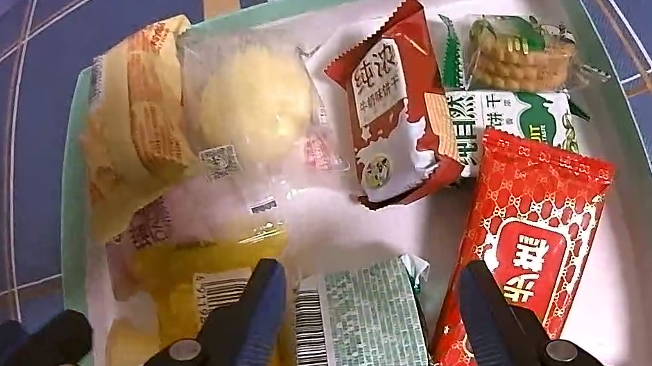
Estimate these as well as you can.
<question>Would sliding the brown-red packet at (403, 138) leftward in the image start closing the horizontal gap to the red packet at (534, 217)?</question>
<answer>No.</answer>
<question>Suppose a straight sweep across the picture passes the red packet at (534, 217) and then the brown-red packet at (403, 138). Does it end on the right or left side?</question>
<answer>Left.</answer>
